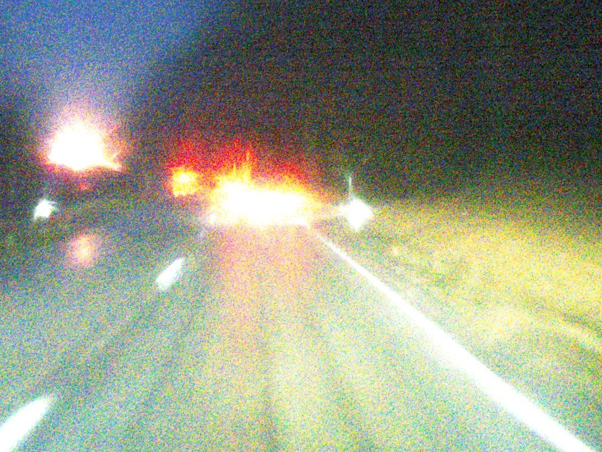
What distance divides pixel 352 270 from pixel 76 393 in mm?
9790

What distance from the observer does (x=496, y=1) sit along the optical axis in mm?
23827

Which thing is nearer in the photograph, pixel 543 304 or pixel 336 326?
pixel 336 326

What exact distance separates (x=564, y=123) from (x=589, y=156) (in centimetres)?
461

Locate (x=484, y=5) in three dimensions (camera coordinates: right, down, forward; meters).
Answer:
(5.05, -5.77, 24.02)

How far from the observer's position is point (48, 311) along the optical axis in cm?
951

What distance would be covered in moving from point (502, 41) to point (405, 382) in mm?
18113

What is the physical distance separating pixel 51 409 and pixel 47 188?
20.4 metres

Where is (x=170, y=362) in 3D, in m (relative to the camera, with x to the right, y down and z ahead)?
(-1.12, 1.12, 7.55)

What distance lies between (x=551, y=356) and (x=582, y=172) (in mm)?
11373

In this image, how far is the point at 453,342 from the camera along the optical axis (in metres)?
8.86

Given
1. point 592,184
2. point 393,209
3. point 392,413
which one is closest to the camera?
point 392,413

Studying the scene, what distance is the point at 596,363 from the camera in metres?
6.97

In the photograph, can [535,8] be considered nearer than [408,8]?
Yes

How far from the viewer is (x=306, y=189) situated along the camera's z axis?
2681 cm

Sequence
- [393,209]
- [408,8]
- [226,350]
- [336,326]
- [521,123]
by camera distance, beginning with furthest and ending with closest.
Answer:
1. [393,209]
2. [408,8]
3. [521,123]
4. [336,326]
5. [226,350]

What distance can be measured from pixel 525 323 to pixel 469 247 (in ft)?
24.4

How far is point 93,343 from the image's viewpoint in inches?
341

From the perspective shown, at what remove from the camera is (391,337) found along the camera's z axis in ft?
30.2

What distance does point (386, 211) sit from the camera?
91.8 feet

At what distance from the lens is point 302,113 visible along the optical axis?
6180 centimetres

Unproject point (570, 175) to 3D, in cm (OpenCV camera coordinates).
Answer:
(544, -98, 1779)

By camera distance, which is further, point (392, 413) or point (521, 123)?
point (521, 123)
